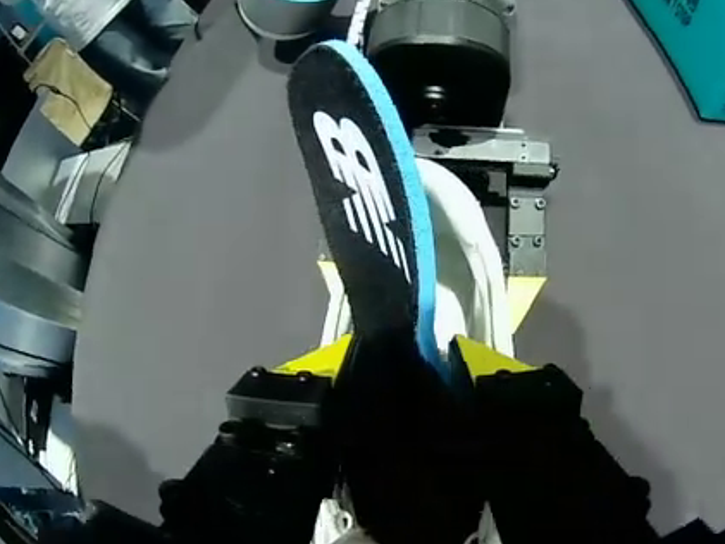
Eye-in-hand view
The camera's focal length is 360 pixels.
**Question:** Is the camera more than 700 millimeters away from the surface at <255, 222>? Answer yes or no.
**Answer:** no

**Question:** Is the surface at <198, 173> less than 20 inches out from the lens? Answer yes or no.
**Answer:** yes

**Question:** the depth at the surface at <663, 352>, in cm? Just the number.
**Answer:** 17.7

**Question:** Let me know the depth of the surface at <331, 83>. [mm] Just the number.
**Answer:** 93

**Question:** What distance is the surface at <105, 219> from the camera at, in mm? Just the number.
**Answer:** 334

